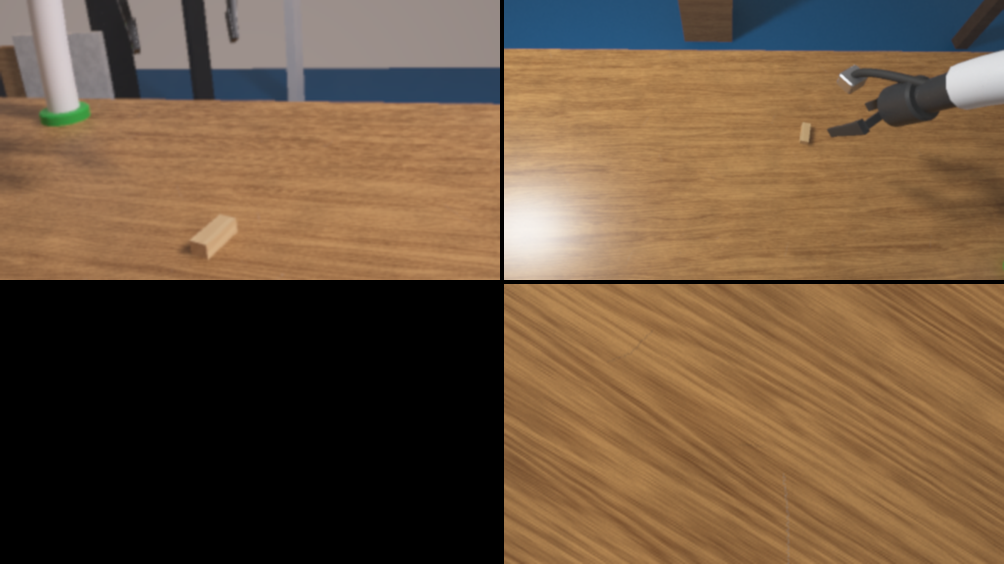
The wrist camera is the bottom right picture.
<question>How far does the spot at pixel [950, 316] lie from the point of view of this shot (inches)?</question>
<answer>Approx. 10.8 in.</answer>
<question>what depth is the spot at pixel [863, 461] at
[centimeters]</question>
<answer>Approx. 27.7 cm.</answer>
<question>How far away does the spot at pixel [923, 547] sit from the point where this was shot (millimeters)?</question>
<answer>Approx. 283 mm.</answer>
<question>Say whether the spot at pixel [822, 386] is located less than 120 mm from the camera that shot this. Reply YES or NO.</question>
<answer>NO.</answer>
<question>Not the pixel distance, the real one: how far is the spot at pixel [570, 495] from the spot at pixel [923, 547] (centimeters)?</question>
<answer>Approx. 11.8 cm.</answer>
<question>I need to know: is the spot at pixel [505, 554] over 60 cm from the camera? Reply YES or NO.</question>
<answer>NO.</answer>
